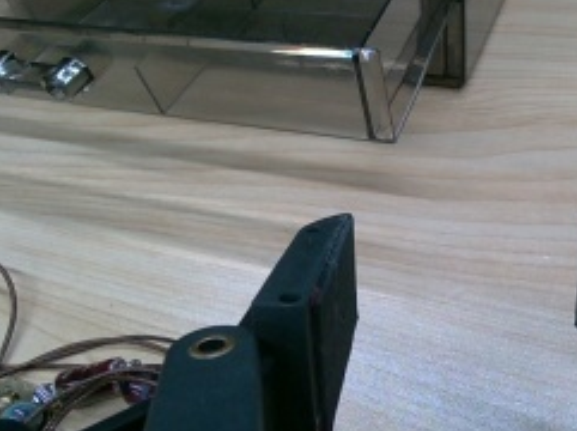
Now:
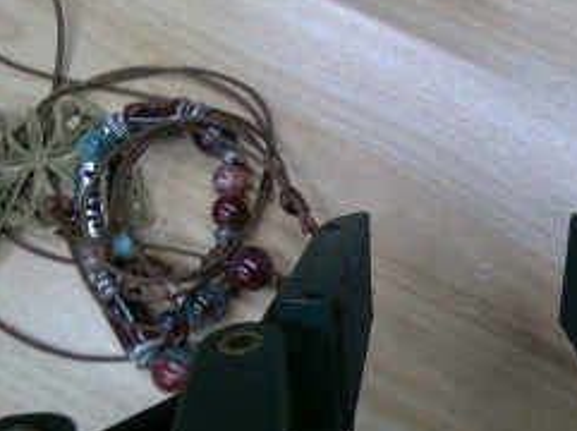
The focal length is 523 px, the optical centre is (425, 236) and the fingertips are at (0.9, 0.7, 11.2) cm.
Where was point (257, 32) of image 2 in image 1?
[193, 299]
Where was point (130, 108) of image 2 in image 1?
[63, 374]
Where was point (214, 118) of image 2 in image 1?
[145, 367]
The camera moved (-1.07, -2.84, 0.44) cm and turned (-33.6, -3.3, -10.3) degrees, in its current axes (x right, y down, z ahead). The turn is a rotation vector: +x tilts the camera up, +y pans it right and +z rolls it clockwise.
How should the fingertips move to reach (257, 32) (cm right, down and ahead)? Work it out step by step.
Same point in image 1: (193, 299)
Lens distortion: small
Corrected for the turn = (193, 299) rotated by (33.6, 3.3, 10.3) degrees = (222, -71)
Parallax in y = -71 - 32 = -103 px
Pixels from centre = -71 - 236 = -307 px
Depth = (focal length · move down - pixels from centre · move ahead) / parallax = (523 · (-2.84) - (-307) · 0.44) / (-103) = (-1485.32 - (-135.08)) / (-103) = -1350.24 / (-103) = 13.1 cm
Right of the camera = (x - centre x) · depth / focal length = (257 - 425) · 13.1 / 523 = -4.2 cm
Down from the camera = (y - centre y) · depth / focal length = (32 - 236) · 13.1 / 523 = -5.1 cm
From the fingertips = (right, down, depth) - fingertips = (-4.2, -5.1, 13.1) - (0.9, 0.7, 11.2) = (-5.1, -5.8, 1.9) cm
If I closed now, would that point be between the fingertips? no
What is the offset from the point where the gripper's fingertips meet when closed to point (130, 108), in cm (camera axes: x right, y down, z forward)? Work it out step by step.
Same point in image 1: (63, 374)
Lens distortion: small
Corrected for the turn = (63, 374) rotated by (33.6, 3.3, 10.3) degrees = (97, -8)
Parallax in y = -8 - 108 = -116 px
Pixels from centre = -8 - 236 = -244 px
Depth = (focal length · move down - pixels from centre · move ahead) / parallax = (523 · (-2.84) - (-244) · 0.44) / (-116) = (-1485.32 - (-107.36)) / (-116) = -1377.96 / (-116) = 11.9 cm
Right of the camera = (x - centre x) · depth / focal length = (130 - 425) · 11.9 / 523 = -6.7 cm
Down from the camera = (y - centre y) · depth / focal length = (108 - 236) · 11.9 / 523 = -2.9 cm
From the fingertips = (right, down, depth) - fingertips = (-6.7, -2.9, 11.9) - (0.9, 0.7, 11.2) = (-7.6, -3.6, 0.7) cm
If I closed now, would that point be between the fingertips? no
